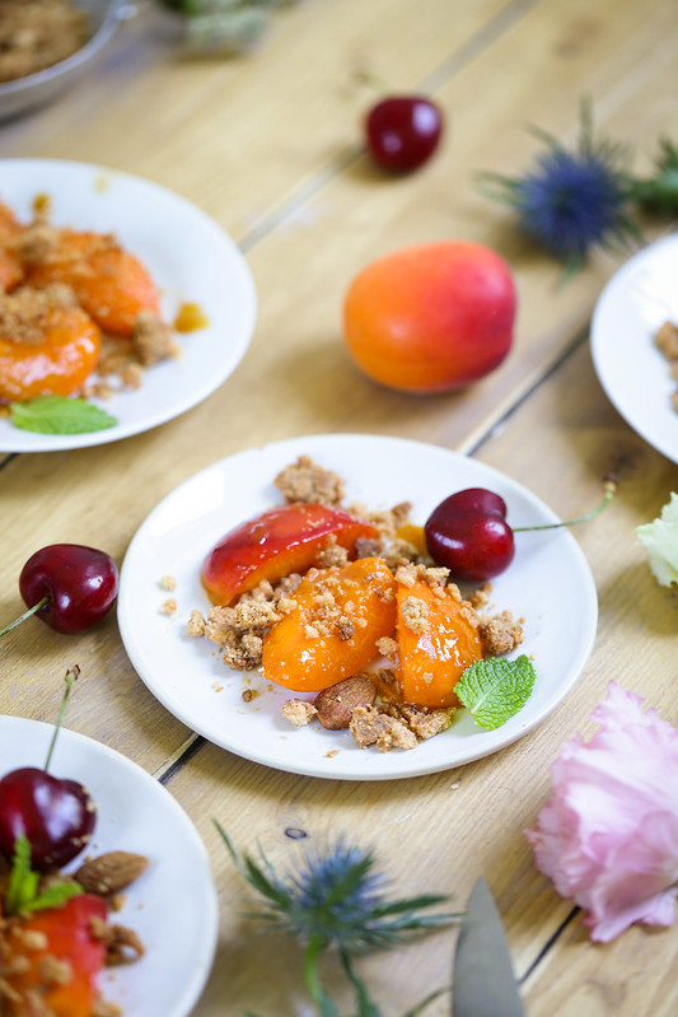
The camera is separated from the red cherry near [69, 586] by 484 millimetres.
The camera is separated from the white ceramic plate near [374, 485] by 532 millimetres.
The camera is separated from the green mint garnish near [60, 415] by 536 millimetres.
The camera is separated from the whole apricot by 548 millimetres.
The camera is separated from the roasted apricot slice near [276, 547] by 493 millimetres.
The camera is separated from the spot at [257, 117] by 705 millimetres.
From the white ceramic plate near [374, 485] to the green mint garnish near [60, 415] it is 111 millimetres.
